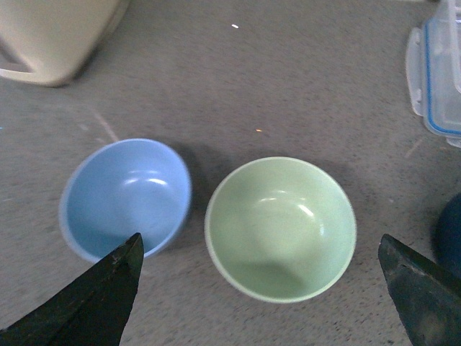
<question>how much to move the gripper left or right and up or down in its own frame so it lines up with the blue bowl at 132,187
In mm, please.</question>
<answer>128 millimetres left, 115 millimetres down</answer>
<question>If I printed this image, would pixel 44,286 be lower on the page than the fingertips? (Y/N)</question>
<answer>Y</answer>
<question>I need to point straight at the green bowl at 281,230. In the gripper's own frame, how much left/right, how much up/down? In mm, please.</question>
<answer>47 millimetres right, 139 millimetres down</answer>
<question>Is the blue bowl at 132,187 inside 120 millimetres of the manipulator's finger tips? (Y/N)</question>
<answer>N</answer>
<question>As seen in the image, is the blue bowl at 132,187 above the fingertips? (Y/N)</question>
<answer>Y</answer>
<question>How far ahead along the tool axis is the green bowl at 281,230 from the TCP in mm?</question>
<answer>Around 167 millimetres</answer>
